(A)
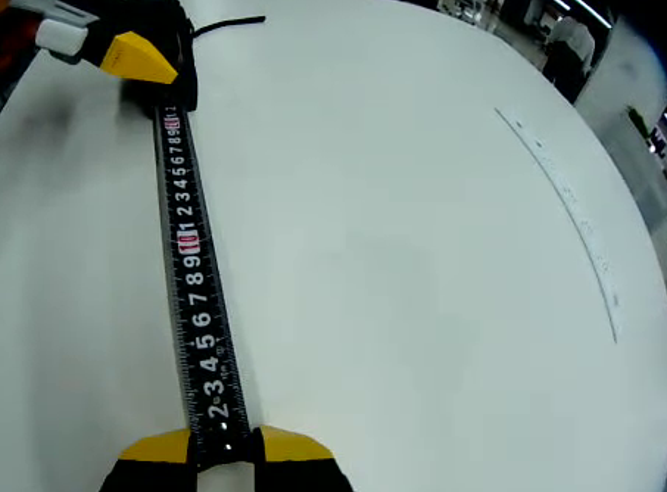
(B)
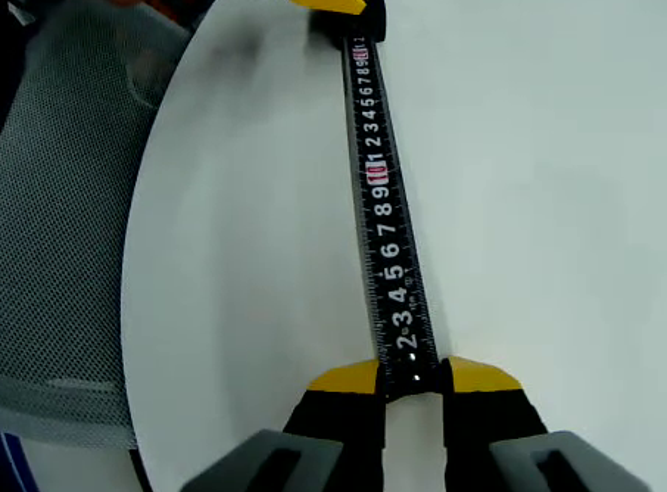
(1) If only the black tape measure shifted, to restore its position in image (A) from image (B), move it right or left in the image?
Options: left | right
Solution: left
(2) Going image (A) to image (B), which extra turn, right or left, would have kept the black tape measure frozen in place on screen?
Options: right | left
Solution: right
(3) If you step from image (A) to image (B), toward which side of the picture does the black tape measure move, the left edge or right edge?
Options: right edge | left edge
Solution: right edge
